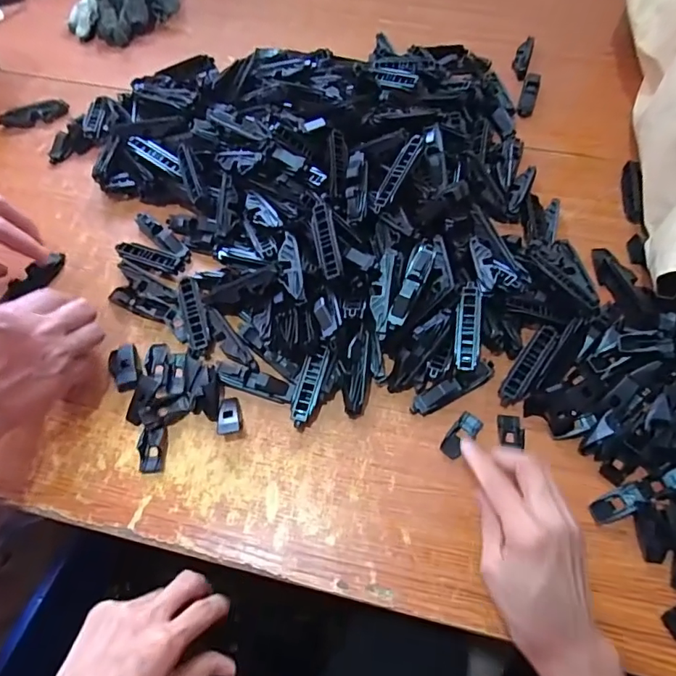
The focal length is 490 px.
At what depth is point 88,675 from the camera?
11.39 inches

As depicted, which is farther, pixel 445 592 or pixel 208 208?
pixel 208 208

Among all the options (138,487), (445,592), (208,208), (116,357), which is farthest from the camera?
(208,208)

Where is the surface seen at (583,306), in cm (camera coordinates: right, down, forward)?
(21.9, -2.8, 43.5)

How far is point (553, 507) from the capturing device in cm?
30.9

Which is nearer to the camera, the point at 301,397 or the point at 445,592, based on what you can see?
the point at 445,592

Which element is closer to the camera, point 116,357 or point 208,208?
point 116,357

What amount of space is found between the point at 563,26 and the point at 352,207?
1.483 feet

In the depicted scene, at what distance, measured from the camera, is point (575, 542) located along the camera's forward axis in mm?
304

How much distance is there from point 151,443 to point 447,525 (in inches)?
9.61

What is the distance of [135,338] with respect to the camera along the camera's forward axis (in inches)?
17.93

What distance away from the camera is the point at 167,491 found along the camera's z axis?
0.39m

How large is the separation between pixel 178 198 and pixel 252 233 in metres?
0.12

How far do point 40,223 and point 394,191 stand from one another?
14.96 inches

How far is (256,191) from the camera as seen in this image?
19.39 inches

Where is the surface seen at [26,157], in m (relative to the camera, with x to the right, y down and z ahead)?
(-0.368, -0.213, 0.576)

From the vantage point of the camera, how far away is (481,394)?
0.42m

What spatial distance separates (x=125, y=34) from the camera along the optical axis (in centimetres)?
66.3

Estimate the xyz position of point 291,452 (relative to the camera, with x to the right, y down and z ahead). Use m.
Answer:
(-0.038, 0.095, 0.403)

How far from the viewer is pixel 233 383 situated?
42.7 centimetres

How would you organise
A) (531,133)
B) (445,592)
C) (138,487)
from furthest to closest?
(531,133)
(138,487)
(445,592)

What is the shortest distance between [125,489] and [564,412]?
359 millimetres

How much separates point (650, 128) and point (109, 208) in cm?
56.7
